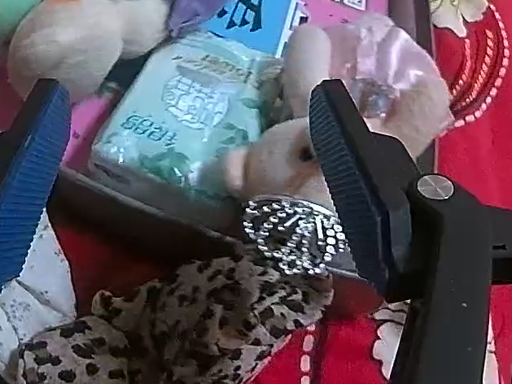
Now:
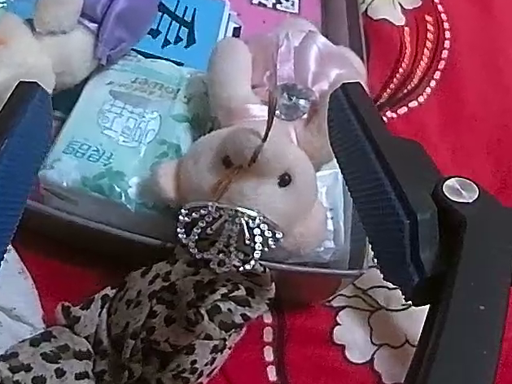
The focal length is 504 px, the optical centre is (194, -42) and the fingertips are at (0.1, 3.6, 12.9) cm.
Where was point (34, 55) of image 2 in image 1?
[108, 17]
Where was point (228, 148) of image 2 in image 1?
[307, 139]
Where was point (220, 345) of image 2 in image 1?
[266, 352]
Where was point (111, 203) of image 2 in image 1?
[168, 188]
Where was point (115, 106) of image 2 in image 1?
[182, 82]
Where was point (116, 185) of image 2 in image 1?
[177, 169]
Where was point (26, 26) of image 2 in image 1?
out of view
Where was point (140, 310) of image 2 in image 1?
[195, 308]
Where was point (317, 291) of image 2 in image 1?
[362, 301]
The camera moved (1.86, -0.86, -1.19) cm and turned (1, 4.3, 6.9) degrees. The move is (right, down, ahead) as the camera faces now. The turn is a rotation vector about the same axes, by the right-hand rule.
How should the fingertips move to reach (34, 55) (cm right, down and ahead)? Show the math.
Match in image 1: (108, 17)
Lens distortion: too large to triangulate
Depth ≈ 16.7 cm
Right of the camera ≈ -5.5 cm
Down from the camera ≈ 3.4 cm
Offset = (right, down, depth) − fingertips = (-5.5, 3.4, 16.7) − (0.1, 3.6, 12.9) = (-5.6, -0.2, 3.8) cm
Would the fingertips close on that exact spot? no
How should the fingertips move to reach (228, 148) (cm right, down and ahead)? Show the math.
Match in image 1: (307, 139)
Lens distortion: too large to triangulate
Depth ≈ 15.3 cm
Right of the camera ≈ 1.1 cm
Down from the camera ≈ 6.1 cm
Offset = (right, down, depth) − fingertips = (1.1, 6.1, 15.3) − (0.1, 3.6, 12.9) = (1.0, 2.5, 2.4) cm
Would the fingertips close on that exact spot? no
